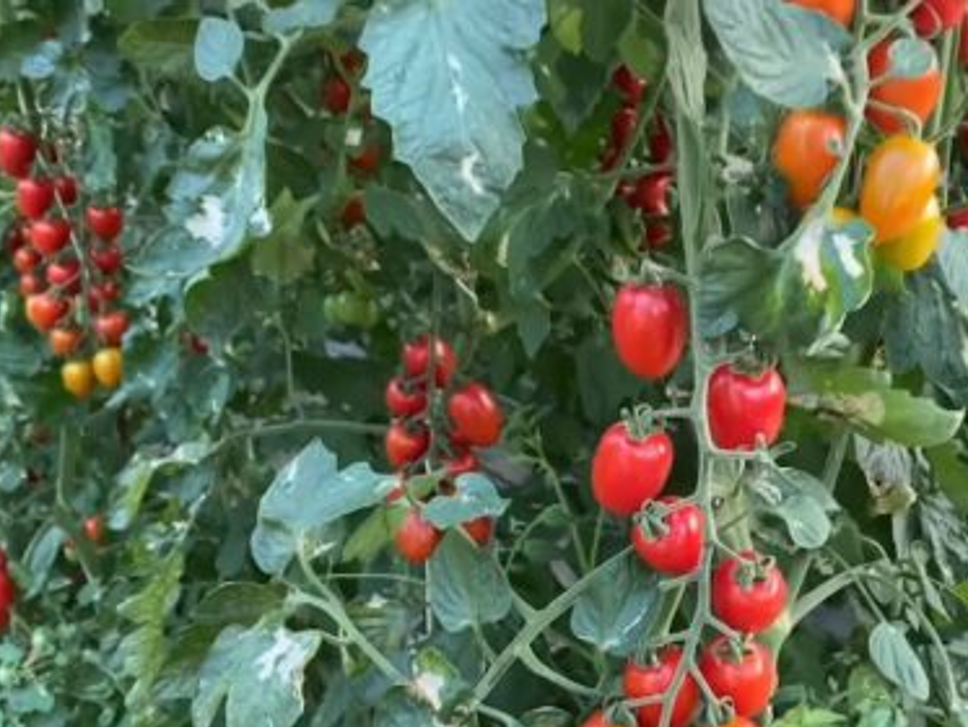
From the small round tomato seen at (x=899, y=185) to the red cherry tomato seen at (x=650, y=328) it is 11 centimetres.
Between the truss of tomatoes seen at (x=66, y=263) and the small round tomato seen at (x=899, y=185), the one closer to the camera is the small round tomato.
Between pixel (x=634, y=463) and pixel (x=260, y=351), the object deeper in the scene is pixel (x=260, y=351).
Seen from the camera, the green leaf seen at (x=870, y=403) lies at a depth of 86 centimetres.
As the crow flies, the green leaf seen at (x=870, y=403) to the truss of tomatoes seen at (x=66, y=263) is 65 centimetres.
